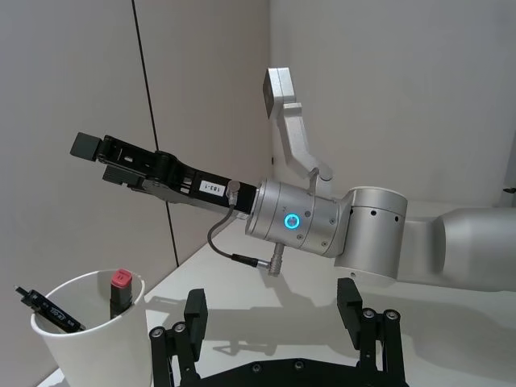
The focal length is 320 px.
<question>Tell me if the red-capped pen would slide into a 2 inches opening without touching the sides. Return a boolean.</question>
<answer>True</answer>
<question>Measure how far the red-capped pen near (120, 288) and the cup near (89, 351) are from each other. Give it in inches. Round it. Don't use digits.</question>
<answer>Two inches</answer>
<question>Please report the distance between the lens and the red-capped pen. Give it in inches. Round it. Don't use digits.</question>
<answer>Nine inches</answer>
